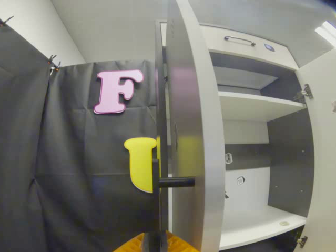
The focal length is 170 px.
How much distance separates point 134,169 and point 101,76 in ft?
2.155

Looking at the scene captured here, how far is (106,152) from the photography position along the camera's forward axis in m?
0.796

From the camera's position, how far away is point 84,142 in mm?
794

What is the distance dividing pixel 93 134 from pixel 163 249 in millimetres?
827

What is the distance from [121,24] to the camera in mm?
1752

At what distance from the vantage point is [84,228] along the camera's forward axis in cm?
64.2

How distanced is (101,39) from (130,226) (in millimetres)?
2523

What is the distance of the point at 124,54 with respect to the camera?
2.400 metres

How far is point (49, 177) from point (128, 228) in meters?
0.525

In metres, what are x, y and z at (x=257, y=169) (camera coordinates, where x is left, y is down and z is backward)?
(-0.362, 0.180, -0.578)

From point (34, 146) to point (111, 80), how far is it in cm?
63.0

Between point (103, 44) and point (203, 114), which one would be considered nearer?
point (203, 114)

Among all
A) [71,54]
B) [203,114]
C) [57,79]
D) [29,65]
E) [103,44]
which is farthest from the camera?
[103,44]

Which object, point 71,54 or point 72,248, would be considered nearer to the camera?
point 72,248

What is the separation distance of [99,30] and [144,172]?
219.9cm

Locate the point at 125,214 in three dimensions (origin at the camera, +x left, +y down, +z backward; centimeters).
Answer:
(20.8, 49.6, -70.8)

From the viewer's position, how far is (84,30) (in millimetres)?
1730

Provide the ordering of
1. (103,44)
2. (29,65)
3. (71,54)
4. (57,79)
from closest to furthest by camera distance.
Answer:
(29,65) → (57,79) → (71,54) → (103,44)

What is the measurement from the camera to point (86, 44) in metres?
2.037

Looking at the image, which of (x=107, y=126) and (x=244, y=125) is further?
(x=107, y=126)

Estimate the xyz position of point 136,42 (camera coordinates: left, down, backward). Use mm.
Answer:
(411, -1413, -2160)

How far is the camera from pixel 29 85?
70.9 centimetres

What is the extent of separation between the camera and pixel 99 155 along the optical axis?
0.786m
